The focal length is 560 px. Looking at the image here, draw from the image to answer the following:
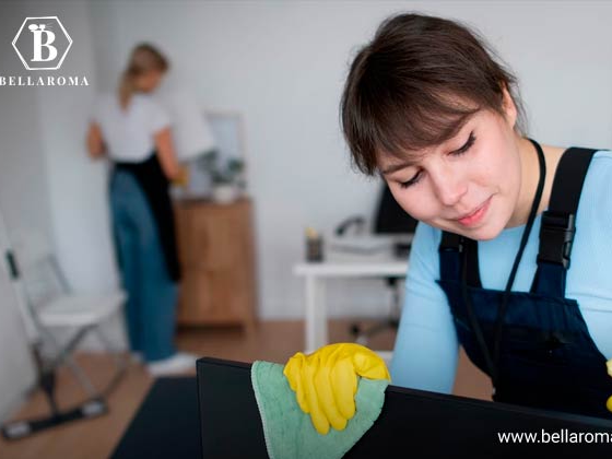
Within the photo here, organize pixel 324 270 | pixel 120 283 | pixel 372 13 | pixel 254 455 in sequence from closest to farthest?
pixel 254 455
pixel 372 13
pixel 324 270
pixel 120 283

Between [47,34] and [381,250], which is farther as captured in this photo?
[381,250]

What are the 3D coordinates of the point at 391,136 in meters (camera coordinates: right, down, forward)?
(0.08, -0.09, 0.54)

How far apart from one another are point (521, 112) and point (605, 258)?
7.7 inches

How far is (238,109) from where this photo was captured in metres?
2.66

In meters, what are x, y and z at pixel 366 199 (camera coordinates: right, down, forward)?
(0.30, -0.15, 2.82)

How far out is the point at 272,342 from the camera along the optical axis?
1112mm

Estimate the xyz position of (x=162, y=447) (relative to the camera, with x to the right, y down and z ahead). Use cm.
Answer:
(-18, 28, 73)

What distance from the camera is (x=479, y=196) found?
1.88ft

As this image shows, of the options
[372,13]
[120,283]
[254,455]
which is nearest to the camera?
[254,455]

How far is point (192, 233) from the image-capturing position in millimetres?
2680

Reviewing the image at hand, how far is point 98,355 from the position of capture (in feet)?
8.11

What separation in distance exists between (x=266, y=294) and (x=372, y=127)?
2.43 meters

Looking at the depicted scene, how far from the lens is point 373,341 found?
2.58m

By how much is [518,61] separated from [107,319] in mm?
2146

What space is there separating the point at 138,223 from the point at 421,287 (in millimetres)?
1758

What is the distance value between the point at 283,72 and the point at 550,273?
0.88m

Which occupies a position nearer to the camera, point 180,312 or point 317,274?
point 317,274

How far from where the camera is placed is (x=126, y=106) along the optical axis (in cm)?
199

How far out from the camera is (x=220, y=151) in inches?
113

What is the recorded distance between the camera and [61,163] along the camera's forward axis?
1.97 metres

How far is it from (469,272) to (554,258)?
114mm
